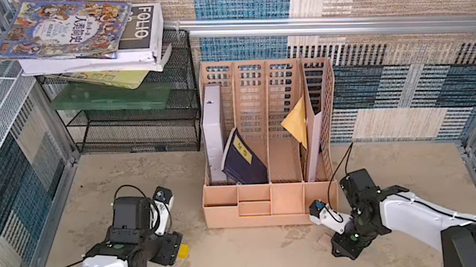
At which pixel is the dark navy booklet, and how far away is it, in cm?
(238, 154), 105.3 cm
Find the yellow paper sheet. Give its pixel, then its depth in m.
(296, 121), 0.923 m
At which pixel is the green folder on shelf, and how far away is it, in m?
(153, 96), 1.060 m
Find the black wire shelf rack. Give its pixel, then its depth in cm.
(160, 109), 95.9 cm
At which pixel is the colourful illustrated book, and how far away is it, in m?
(49, 34), 0.819 m
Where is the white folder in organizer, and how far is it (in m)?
(213, 116), 1.002 m
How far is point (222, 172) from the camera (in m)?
0.982
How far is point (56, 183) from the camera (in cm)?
120.3
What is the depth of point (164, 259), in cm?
83.3
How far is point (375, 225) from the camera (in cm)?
76.5
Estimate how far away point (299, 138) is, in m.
0.925
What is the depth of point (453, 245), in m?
0.551
